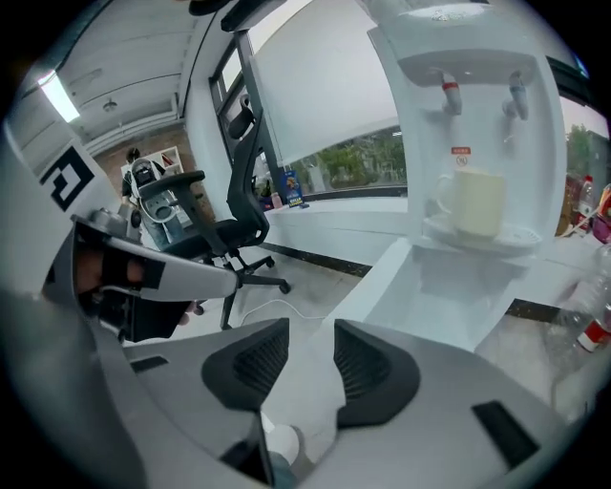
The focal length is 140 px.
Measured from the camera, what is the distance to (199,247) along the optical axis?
0.52m

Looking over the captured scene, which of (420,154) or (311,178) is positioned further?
(311,178)

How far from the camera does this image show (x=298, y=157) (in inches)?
43.92

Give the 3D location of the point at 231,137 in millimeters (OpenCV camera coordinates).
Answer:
(-522, -776, 790)

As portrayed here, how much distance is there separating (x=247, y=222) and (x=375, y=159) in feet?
2.70

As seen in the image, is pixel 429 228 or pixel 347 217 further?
pixel 347 217

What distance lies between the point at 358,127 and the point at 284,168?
78.6cm

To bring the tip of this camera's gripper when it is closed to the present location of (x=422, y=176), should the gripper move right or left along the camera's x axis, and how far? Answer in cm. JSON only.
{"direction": "right", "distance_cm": 20.6}

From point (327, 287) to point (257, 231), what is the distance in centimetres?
49.4

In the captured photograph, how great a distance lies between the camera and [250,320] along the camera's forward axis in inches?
28.35

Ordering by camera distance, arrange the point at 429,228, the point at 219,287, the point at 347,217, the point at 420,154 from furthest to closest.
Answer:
1. the point at 347,217
2. the point at 429,228
3. the point at 420,154
4. the point at 219,287

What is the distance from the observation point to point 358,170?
0.86 m

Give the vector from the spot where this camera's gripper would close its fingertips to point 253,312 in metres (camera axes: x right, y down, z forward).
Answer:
(-0.299, 0.318, 0.658)

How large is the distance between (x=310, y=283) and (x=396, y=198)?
2.275 ft

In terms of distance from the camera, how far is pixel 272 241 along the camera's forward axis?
1337 millimetres

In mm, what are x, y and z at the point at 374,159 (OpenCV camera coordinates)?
(416, -547, 752)

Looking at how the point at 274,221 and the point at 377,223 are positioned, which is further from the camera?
the point at 274,221

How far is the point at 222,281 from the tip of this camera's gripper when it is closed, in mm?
70

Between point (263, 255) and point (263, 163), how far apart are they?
1010mm

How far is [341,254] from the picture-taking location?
0.82 m

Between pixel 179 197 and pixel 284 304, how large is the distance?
0.69m

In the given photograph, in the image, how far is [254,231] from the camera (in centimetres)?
70.1

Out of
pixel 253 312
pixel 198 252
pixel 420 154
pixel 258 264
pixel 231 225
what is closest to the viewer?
pixel 420 154

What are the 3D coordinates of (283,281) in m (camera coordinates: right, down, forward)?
(-0.136, 0.189, 0.812)

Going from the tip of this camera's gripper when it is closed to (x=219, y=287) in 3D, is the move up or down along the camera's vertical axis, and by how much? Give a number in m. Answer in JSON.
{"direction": "up", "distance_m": 0.020}

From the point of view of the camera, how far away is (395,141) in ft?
2.04

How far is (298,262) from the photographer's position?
1131 millimetres
